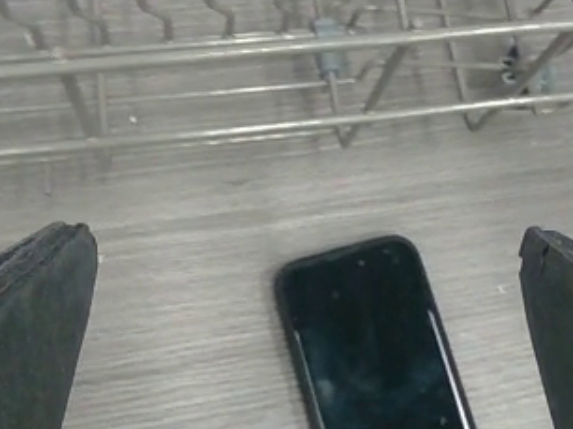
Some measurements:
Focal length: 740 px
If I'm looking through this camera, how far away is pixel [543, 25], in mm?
231 millimeters
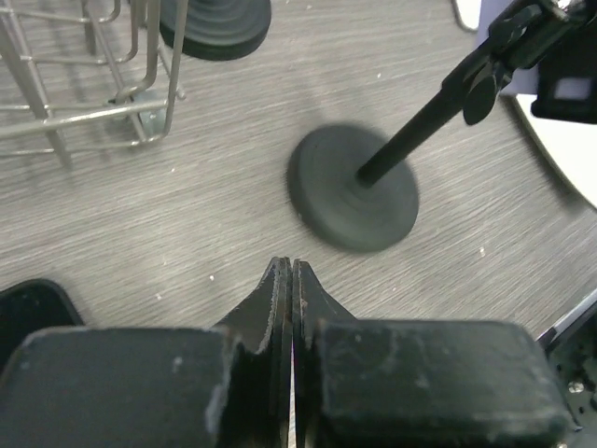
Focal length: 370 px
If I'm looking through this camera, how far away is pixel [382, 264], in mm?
294 millimeters
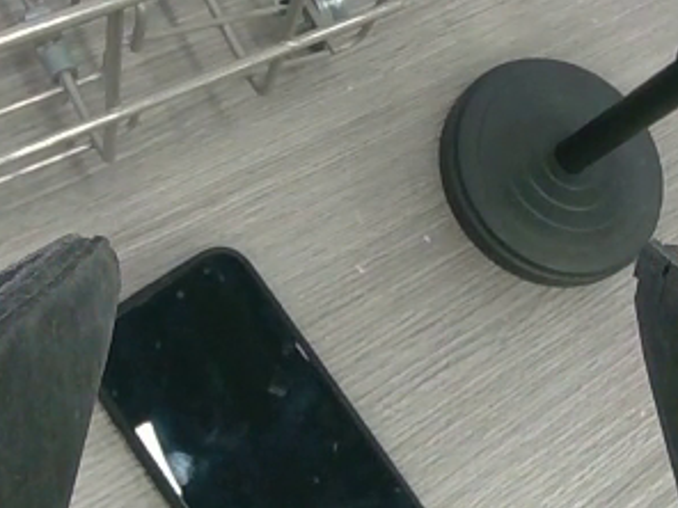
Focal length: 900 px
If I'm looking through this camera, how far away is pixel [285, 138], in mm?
395 millimeters
